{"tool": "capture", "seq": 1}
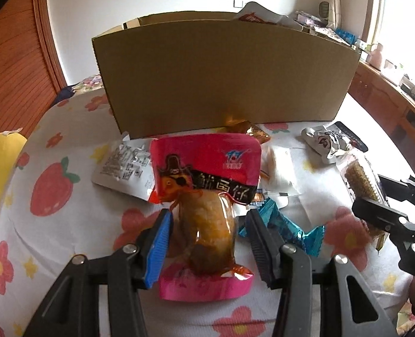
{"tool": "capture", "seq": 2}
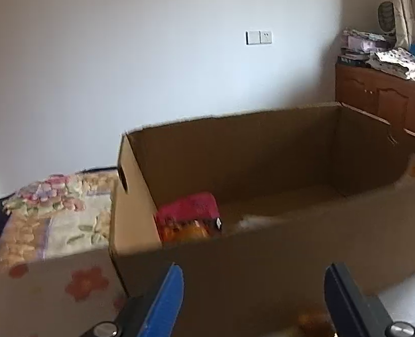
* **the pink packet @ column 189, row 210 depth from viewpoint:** 13.8 inches
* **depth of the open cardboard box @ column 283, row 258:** 7.3 inches
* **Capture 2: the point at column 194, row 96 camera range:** 76.2 inches
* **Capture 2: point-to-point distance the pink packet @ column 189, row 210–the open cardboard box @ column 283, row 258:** 7.0 inches
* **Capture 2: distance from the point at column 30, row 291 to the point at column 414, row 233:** 15.9 inches
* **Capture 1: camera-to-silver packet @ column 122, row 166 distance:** 5.9 inches
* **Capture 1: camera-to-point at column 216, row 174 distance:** 4.7 inches
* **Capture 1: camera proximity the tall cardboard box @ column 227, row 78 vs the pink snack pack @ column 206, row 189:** The pink snack pack
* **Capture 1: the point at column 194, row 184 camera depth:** 4.8 inches
